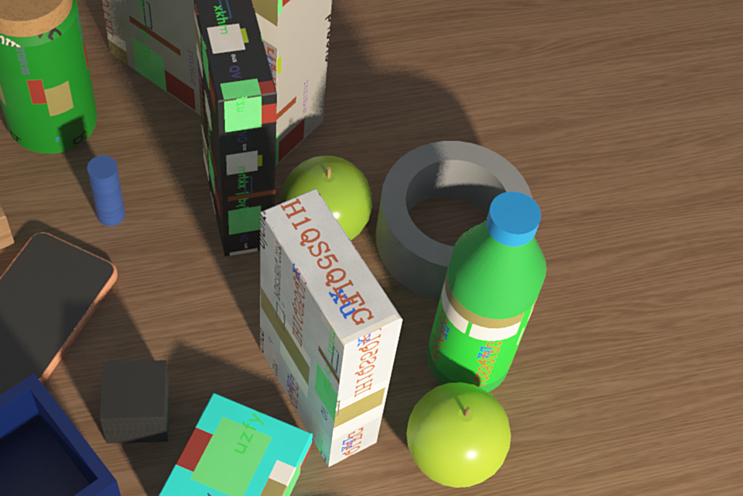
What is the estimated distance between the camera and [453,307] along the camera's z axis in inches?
29.88

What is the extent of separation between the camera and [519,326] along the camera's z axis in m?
0.767

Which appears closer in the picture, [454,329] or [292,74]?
[454,329]

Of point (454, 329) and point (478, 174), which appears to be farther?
point (478, 174)

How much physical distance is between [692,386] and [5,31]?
21.08 inches

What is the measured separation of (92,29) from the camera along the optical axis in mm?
988

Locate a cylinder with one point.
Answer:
(106, 190)

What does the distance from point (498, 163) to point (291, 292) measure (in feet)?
0.804

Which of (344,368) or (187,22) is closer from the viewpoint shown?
(344,368)

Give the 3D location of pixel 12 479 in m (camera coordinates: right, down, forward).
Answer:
(-0.232, 0.150, 0.776)

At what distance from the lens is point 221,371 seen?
0.832 meters

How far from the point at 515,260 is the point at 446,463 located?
0.142 metres

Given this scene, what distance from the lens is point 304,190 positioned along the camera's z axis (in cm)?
85.0

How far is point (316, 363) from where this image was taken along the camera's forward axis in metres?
0.720

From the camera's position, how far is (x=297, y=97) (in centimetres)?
88.7

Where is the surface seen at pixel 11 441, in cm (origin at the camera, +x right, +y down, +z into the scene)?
(-23.7, 12.7, 78.9)

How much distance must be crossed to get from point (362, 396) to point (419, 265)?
147mm

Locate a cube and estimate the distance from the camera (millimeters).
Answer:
[135,401], 771 millimeters

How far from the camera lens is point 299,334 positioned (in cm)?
72.9
